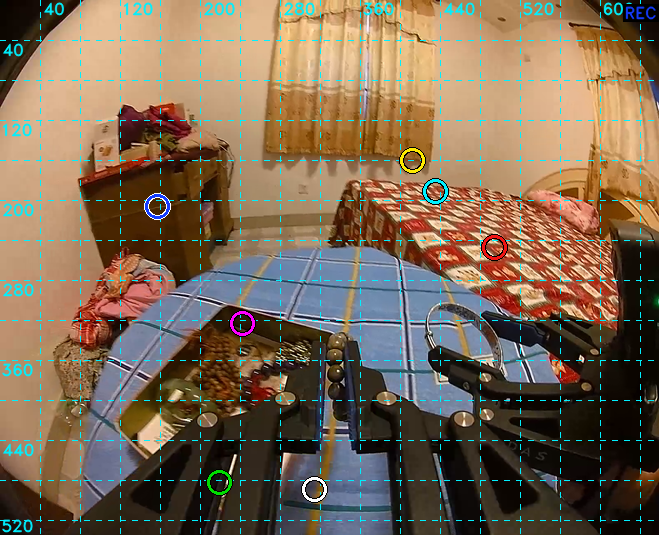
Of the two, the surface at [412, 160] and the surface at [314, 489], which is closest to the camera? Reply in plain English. Checking the surface at [412, 160] against the surface at [314, 489], the one with less depth is the surface at [314, 489].
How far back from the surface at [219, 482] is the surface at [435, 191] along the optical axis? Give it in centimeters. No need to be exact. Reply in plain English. The extra depth of the surface at [435, 191] over the surface at [219, 482] is 118cm.
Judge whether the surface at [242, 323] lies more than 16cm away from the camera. Yep.
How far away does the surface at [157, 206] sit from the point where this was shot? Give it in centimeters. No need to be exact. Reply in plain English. In this image, the depth of the surface at [157, 206] is roughly 90cm.
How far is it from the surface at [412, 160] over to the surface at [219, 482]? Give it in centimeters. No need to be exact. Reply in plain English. The distance from the surface at [412, 160] to the surface at [219, 482] is 252cm.
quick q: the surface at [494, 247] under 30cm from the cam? Nope.
